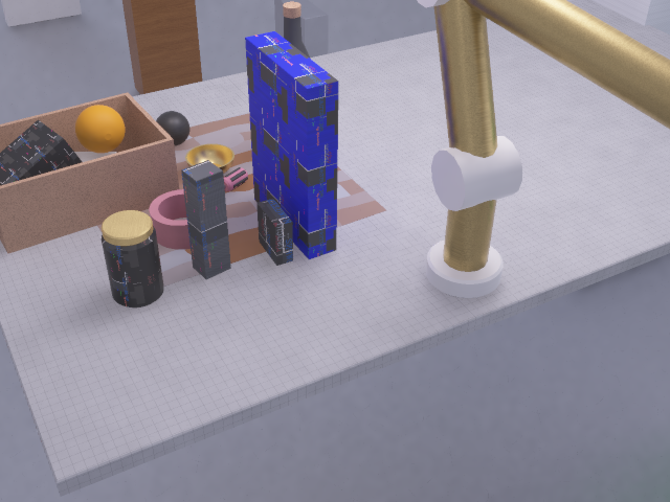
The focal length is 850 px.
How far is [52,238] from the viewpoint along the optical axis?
1.405 metres

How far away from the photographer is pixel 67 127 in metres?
1.527

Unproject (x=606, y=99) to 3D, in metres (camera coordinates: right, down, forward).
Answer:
(0.586, -0.326, 1.824)

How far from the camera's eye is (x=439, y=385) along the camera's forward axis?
92.34 inches

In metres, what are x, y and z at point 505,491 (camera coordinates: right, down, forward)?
(0.415, 0.586, 2.068)

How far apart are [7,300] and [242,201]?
16.70 inches

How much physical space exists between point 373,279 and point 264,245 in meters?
0.190

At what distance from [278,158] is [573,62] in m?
0.495

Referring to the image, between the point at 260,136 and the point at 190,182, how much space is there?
20.0 cm

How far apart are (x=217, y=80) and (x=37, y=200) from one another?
0.638 metres

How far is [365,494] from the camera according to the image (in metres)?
2.059

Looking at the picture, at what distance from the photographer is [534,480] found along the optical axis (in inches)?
82.40

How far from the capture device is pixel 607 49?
3.337ft

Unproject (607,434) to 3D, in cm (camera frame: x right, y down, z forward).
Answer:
(71.3, 48.0, 221.1)

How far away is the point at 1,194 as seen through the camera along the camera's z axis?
1.314 metres

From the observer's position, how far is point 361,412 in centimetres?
226.5

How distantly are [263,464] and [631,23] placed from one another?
145.8 centimetres

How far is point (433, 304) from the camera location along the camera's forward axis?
4.218ft
